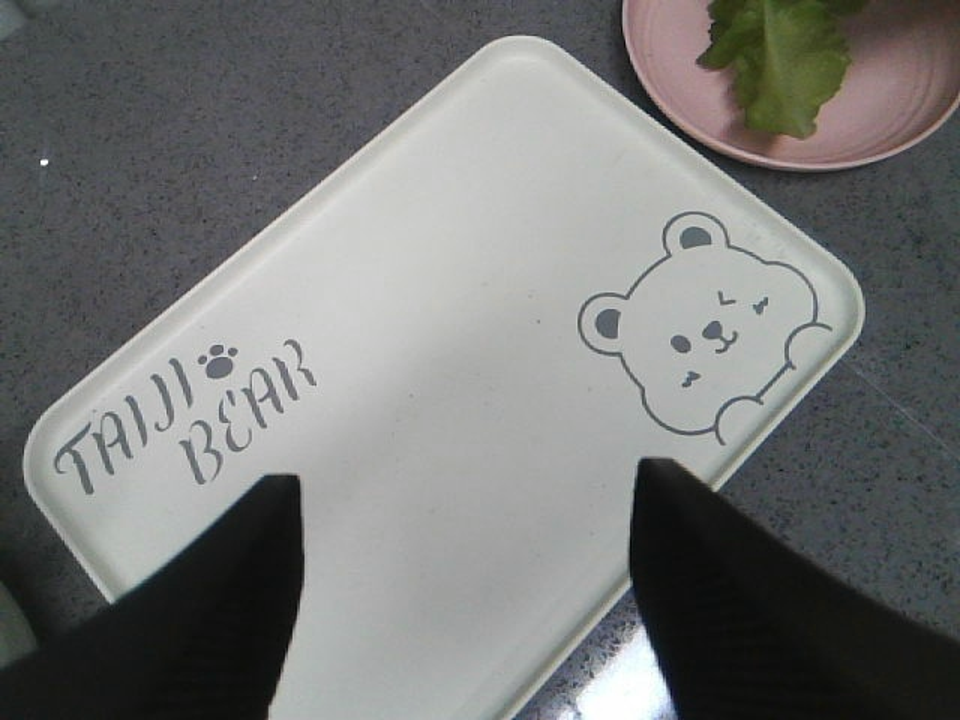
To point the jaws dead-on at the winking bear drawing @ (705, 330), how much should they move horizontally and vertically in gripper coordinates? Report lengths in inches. It's 5.2 inches right and 2.9 inches down in the gripper's frame.
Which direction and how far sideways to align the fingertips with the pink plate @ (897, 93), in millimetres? Probably 254 millimetres right.
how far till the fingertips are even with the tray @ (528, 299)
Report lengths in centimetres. It's 27.8 centimetres.
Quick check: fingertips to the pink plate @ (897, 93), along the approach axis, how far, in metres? 0.342 metres or so.
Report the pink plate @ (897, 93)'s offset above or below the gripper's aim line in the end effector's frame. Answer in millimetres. For the arm to point straight at the pink plate @ (897, 93), its up/down shift in the gripper's frame is 39 millimetres up.
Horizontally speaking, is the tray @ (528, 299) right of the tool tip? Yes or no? yes
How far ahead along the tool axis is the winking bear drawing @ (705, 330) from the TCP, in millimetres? Something like 259 millimetres.
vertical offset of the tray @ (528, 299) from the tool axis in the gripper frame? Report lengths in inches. The up/down move of the end effector in its own frame that lines it up with the tray @ (528, 299) is 2.4 inches down.
